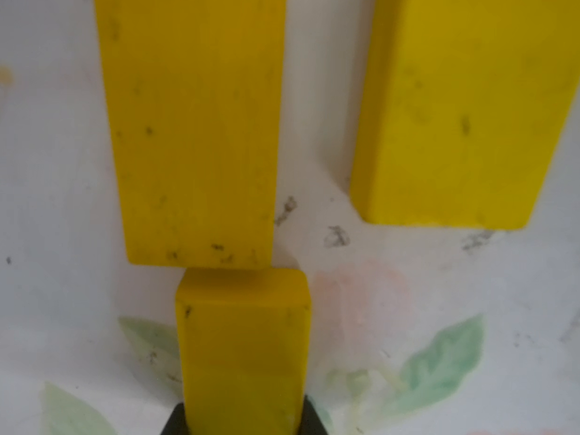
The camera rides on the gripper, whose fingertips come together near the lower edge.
| jaw alignment to the yellow block at (x=243, y=360) | left: 1 millimetre, up: 32 millimetres |
| camera range to the yellow block at (x=243, y=360) | 73 millimetres |
